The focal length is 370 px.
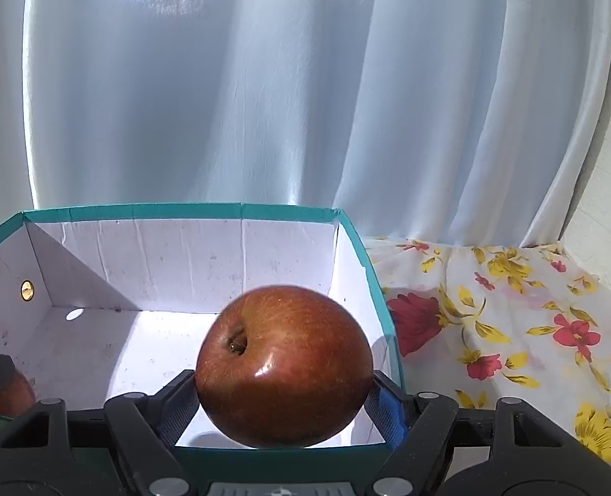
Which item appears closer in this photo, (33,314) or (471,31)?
(33,314)

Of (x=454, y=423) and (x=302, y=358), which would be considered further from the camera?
(x=302, y=358)

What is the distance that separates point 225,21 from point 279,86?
0.087m

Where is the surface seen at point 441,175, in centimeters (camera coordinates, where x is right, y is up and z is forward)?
(16.2, 8.8, 42.9)

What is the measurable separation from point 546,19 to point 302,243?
1.344 ft

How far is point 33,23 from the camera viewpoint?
9.47 inches

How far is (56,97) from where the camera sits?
0.961 feet

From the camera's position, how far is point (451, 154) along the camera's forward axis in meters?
0.413

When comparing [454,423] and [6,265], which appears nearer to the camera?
[454,423]

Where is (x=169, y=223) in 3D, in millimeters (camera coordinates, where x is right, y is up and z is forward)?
(-107, 21, 286)

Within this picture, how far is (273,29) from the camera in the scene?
1.054ft

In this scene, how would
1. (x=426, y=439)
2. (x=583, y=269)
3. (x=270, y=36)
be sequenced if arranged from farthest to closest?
(x=583, y=269) > (x=270, y=36) > (x=426, y=439)

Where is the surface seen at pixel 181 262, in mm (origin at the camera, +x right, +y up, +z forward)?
(-102, -11, 302)

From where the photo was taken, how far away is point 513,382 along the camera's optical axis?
0.277 m

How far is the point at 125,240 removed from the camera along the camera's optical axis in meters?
0.290

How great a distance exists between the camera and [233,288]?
0.317m

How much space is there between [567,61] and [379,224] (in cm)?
35.4

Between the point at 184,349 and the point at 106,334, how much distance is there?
0.077m

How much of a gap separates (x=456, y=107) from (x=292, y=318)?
14.55 inches

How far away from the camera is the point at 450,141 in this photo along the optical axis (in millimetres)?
405

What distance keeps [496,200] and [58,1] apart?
55.7 cm

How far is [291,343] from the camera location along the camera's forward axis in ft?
0.338

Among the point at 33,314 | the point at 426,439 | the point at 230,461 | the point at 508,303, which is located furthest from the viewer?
the point at 508,303
